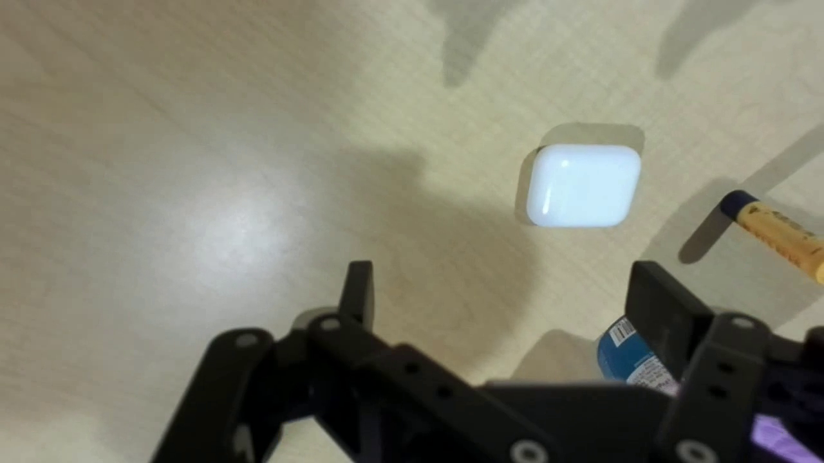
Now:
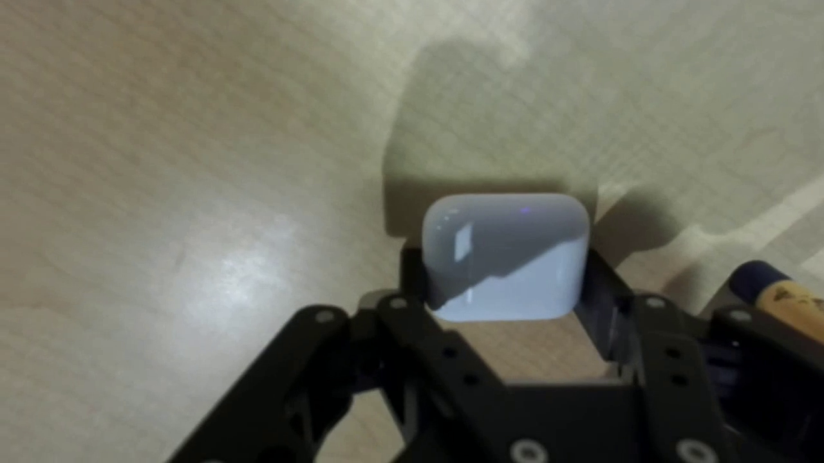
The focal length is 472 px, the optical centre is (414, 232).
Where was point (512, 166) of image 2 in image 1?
[590, 126]
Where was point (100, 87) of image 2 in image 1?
[330, 71]
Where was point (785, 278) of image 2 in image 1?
[756, 200]
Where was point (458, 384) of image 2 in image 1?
on the gripper
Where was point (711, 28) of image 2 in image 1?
[725, 39]
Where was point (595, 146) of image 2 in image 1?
[644, 114]
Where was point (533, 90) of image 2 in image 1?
[609, 77]
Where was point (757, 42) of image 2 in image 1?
[752, 48]
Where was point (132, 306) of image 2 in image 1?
[324, 220]
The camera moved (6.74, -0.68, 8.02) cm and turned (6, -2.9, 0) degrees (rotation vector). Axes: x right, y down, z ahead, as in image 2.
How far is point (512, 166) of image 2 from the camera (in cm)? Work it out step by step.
Same point in image 1: (590, 126)
Lens distortion: small
Corrected for the turn = (590, 126) rotated by (-6, 2.9, 0) degrees = (614, 175)
Disparity in x = 614 − 512 = 102 px
Pixels from centre = 614 − 414 = 200 px
Depth = (focal length × move right − pixels from centre × move ahead) ÷ disparity = (472 × 6.74 − 200 × 8.02) ÷ 102 = (3181.28 − 1604) ÷ 102 = 1577.28 ÷ 102 = 15.5 cm
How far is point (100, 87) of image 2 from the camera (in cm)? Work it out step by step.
Same point in image 1: (330, 71)
Lens distortion: small
Corrected for the turn = (330, 71) rotated by (-6, 2.9, 0) degrees = (357, 125)
Disparity in x = 357 − 100 = 257 px
Pixels from centre = 357 − 414 = -57 px
Depth = (focal length × move right − pixels from centre × move ahead) ÷ disparity = (472 × 6.74 − (-57) × 8.02) ÷ 257 = (3181.28 − (-457.14)) ÷ 257 = 3638.42 ÷ 257 = 14.2 cm
